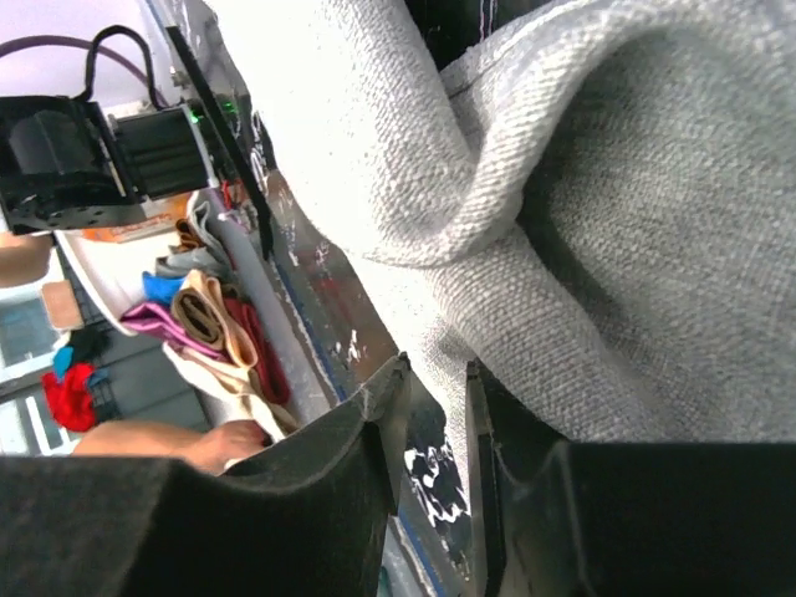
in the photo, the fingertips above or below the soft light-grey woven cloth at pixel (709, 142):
below
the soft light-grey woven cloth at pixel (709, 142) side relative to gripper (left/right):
right
